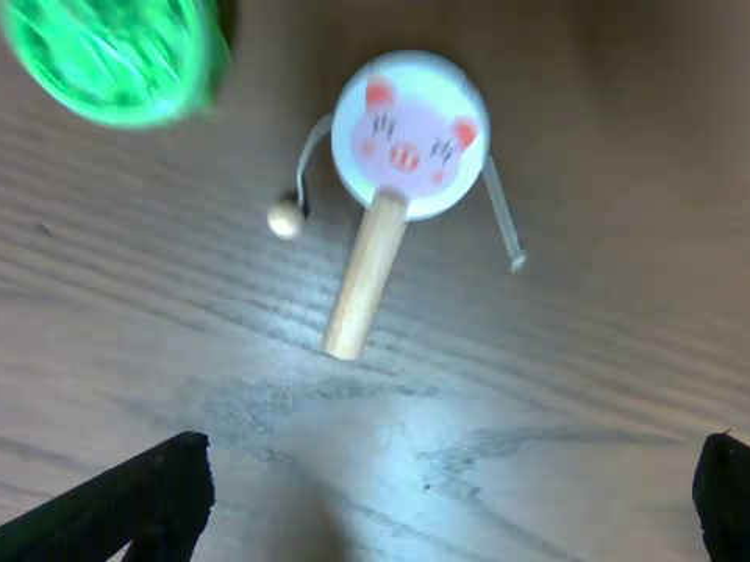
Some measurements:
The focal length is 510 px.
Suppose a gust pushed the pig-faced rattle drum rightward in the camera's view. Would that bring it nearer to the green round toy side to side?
No.

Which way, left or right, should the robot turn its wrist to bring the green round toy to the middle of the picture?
Left.

